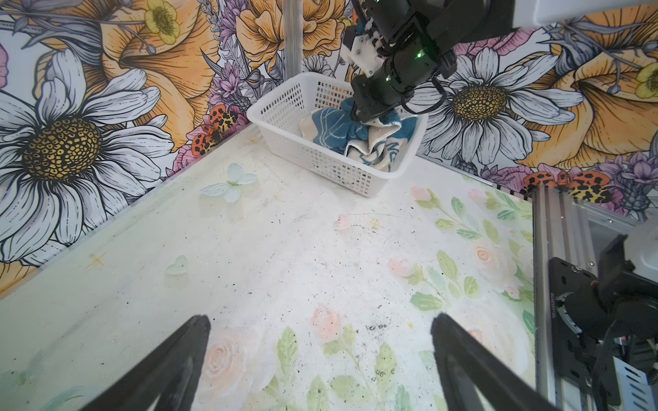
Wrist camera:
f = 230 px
Looking at this photo, what's the depth of the surface at <77, 296>, in cm? Leave out the unit.
35
Tell me which of the surface at <147, 220> and the surface at <583, 327> is more distant from the lens.
surface at <147, 220>
the white basket near <284, 142> vs the surface at <367, 340>, which is further away
white basket near <284, 142>
Based on this photo, what's the distance between the surface at <367, 340> and the white basket near <284, 142>, in cm? Leave out the unit.
37
What is the depth value of the surface at <463, 202>, in cm? Leave out the unit.
51
Report the point-to-point distance between the surface at <77, 296> and the surface at <327, 294>. Give it in cm. Leave out the unit.
38
How distant is the surface at <463, 202> from the surface at <147, 220>, in cm? Leave out the unit.
65
How far is the surface at <178, 273> to the surface at <583, 327>, in cm? Leave out the unit.
62
